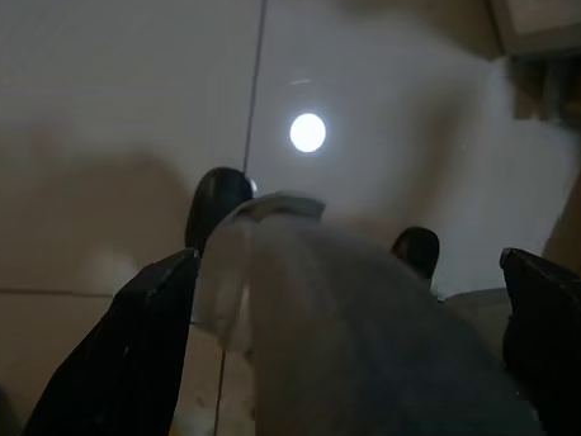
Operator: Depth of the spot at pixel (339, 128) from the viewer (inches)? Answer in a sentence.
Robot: The depth of the spot at pixel (339, 128) is 25.0 inches.
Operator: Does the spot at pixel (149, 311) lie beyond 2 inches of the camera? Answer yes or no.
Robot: yes
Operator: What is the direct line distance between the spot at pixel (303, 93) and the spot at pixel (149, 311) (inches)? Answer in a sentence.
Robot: Taking depth into account, the spot at pixel (303, 93) and the spot at pixel (149, 311) are 22.0 inches apart.
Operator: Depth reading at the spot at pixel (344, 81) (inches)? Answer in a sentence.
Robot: The z-distance from the camera to the spot at pixel (344, 81) is 24.7 inches.
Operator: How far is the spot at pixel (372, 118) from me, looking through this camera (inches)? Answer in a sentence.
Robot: The spot at pixel (372, 118) appears at a camera distance of 25.2 inches.
